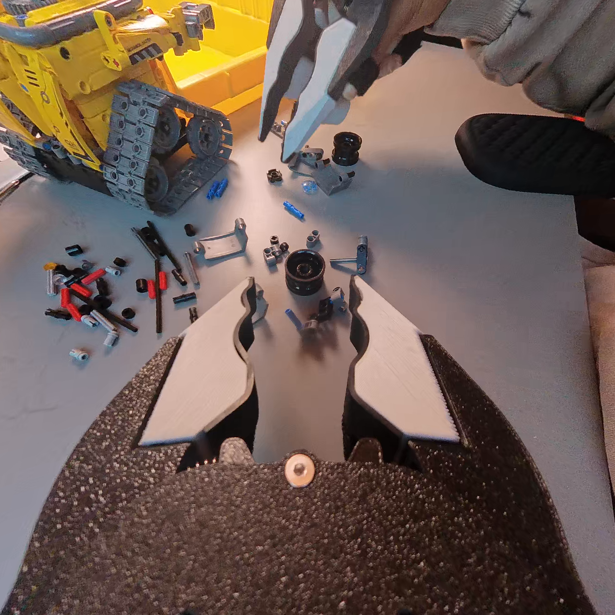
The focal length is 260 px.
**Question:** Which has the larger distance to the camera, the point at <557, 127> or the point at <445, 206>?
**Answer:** point at <557, 127>

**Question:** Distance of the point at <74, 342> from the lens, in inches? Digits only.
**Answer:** 6.9

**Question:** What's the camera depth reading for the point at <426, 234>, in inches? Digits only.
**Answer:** 9.5

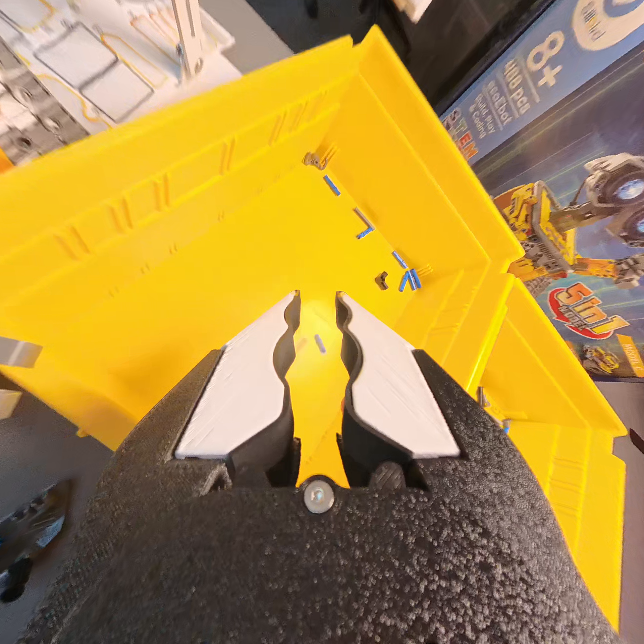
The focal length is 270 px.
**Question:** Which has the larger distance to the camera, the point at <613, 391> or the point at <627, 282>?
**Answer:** point at <613, 391>

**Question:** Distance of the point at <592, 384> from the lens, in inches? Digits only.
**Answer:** 10.0

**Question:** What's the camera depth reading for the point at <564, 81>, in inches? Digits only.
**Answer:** 7.8

